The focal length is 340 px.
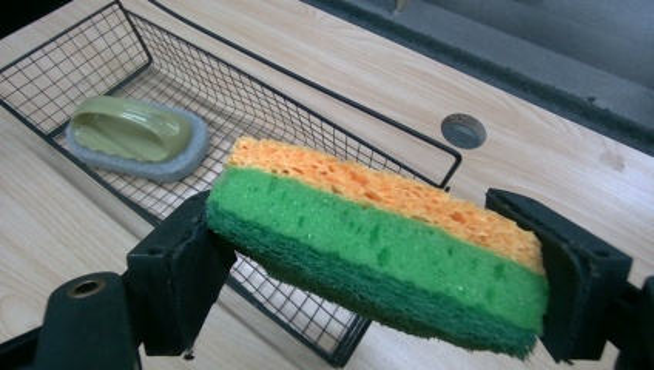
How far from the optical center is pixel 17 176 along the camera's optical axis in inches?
13.01

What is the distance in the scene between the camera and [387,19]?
4.466 feet

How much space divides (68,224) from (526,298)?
1.210ft

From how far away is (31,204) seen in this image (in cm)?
31.7

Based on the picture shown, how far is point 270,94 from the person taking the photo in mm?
389

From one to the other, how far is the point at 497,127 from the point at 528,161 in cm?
5.0

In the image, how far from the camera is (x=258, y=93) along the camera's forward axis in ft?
1.276

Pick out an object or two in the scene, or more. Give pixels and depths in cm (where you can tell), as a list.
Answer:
- plug [463,131]: 39.0 cm
- sponge [370,247]: 6.2 cm
- basket [77,53]

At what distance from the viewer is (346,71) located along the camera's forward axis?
0.409m

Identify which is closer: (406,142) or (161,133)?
(161,133)

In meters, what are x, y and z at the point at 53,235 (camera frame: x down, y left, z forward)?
(0.046, 0.248, 0.302)

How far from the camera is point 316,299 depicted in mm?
276

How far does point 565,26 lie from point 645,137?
558 mm

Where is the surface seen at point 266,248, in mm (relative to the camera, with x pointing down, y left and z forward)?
(13, 12, 69)

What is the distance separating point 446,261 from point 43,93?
0.490 metres

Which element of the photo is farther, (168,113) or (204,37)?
(204,37)

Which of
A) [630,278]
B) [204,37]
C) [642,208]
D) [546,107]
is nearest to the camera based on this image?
[630,278]

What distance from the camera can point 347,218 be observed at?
0.065 meters
